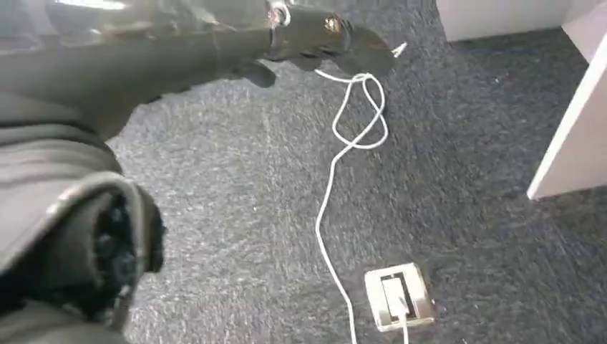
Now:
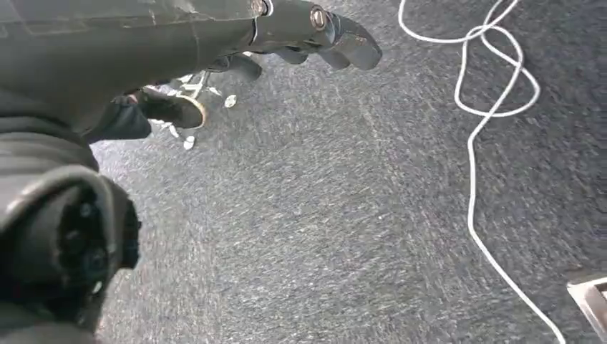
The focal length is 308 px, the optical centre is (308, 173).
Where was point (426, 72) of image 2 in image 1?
[318, 99]
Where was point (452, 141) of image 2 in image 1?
[322, 159]
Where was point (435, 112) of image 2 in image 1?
[316, 133]
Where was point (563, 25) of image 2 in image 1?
[414, 91]
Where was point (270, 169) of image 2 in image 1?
[173, 150]
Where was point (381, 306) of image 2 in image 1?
[239, 278]
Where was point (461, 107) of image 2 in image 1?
[335, 133]
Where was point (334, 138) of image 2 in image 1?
[235, 135]
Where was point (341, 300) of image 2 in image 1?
[208, 271]
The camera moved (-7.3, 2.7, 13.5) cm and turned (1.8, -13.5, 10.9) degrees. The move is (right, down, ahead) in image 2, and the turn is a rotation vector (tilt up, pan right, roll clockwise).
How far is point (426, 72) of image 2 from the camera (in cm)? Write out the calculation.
Same point in image 1: (318, 99)
Lens distortion: small
Without the rotation = (318, 99) rotated by (-1.8, 13.5, -10.9) degrees = (378, 99)
Parallax in x = 378 − 426 = -48 px
Pixels from centre = 378 − 308 = 70 px
Depth = (focal length × move right − pixels from centre × move ahead) ÷ parallax = (308 × (-7.3) − 70 × 13.5) ÷ (-48) = (-2248.4 − 945) ÷ (-48) = -3193.4 ÷ (-48) = 66.5 cm
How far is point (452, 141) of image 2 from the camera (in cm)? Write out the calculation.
Same point in image 1: (322, 159)
Lens distortion: small
Without the rotation = (322, 159) rotated by (-1.8, 13.5, -10.9) degrees = (394, 159)
Parallax in x = 394 − 452 = -58 px
Pixels from centre = 394 − 308 = 86 px
Depth = (focal length × move right − pixels from centre × move ahead) ÷ parallax = (308 × (-7.3) − 86 × 13.5) ÷ (-58) = (-2248.4 − 1161) ÷ (-58) = -3409.4 ÷ (-58) = 58.8 cm
